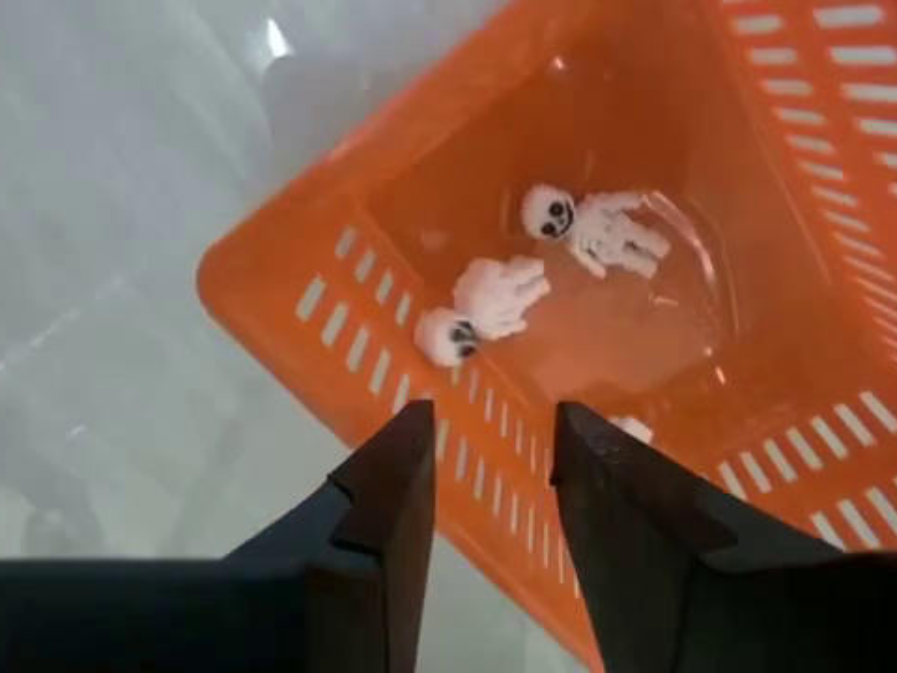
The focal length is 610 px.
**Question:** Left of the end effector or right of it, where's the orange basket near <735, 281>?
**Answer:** right

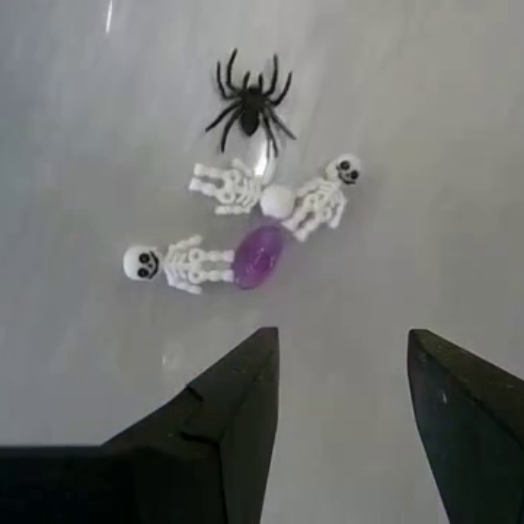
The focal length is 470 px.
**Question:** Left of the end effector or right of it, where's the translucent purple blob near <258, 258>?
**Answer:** left

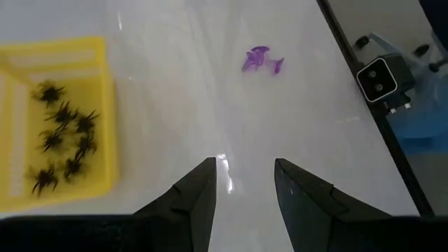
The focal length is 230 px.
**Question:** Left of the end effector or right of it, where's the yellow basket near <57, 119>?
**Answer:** left

